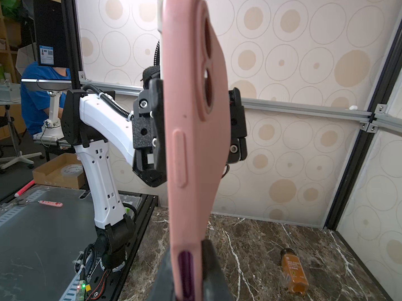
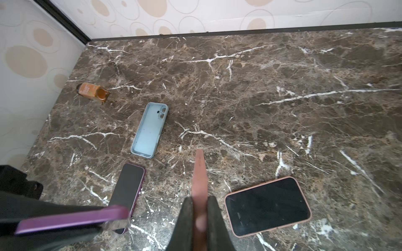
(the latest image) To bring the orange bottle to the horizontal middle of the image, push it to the right.
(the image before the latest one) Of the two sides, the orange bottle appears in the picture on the right.
